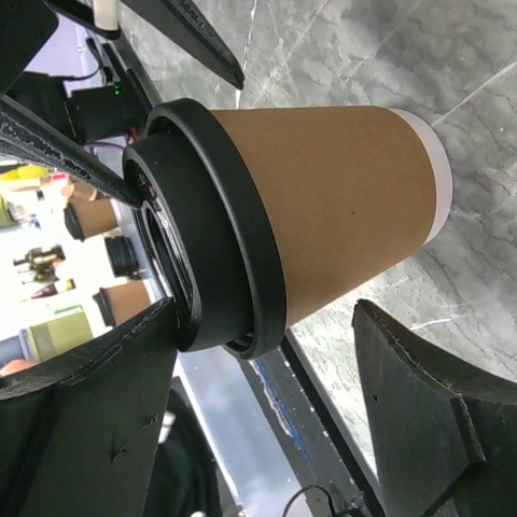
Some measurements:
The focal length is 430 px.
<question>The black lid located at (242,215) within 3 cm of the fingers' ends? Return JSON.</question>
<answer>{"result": false}</answer>
